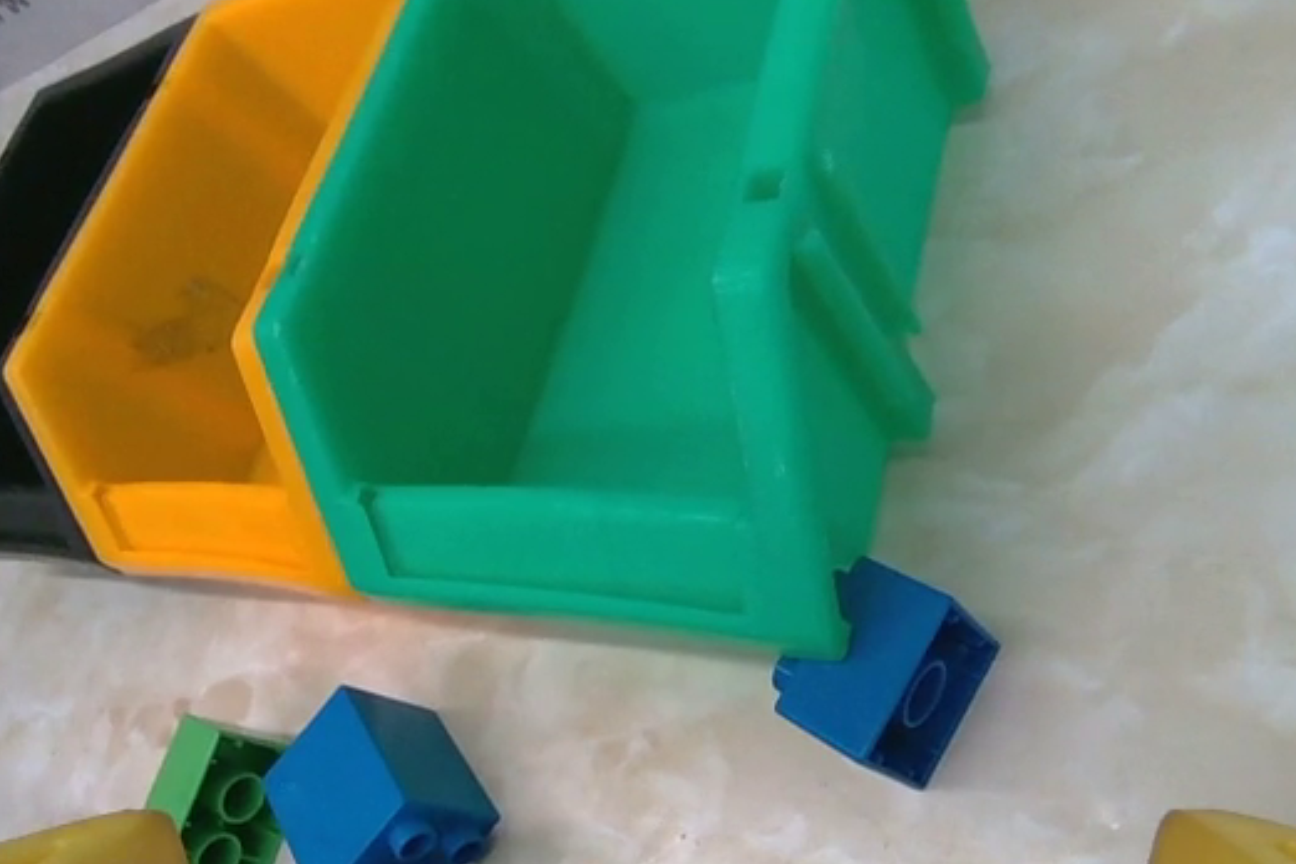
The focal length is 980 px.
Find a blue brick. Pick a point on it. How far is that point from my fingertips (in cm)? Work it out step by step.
Where the fingertips would meet: pixel (669, 861), depth ~ 9.3 cm
Blue brick: pixel (383, 810), depth ~ 20.9 cm
Forward = object depth - fingertip depth = 20.9 - 9.3 = 11.6 cm
Right of the fingertips ~ -6.1 cm
Down from the fingertips ~ 3.3 cm
Distance = sqrt(forward**2 + right**2 + down**2) = sqrt(11.6**2 + (-6.1)**2 + 3.3**2) = 13.5 cm
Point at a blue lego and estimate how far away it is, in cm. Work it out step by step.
Pixel: (892, 703)
Edges: (838, 749), (926, 587)
Size in pixels = sqrt((926 - 838)**2 + (749 - 587)**2) = 184 px
True size ~ 3.1 cm
Distance = focal length * true size / size in pixels = 980 * 3.1 / 184 = 16.5 cm
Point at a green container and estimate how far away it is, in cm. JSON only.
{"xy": [582, 331], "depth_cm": 27.1}
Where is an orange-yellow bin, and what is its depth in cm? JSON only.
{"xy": [135, 381], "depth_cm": 29.4}
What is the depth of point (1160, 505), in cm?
17.9
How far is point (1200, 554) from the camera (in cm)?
17.3
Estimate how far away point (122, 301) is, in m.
0.291
